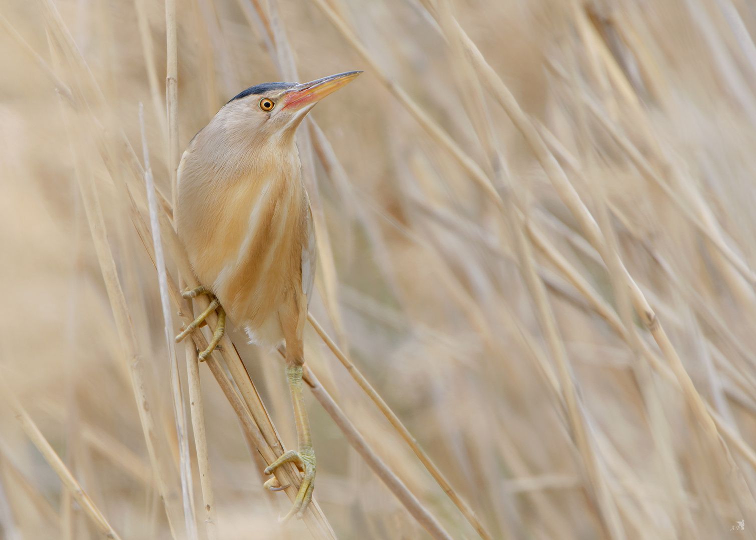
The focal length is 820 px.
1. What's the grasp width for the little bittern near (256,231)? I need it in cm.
8 cm
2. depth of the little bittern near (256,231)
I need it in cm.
47 cm
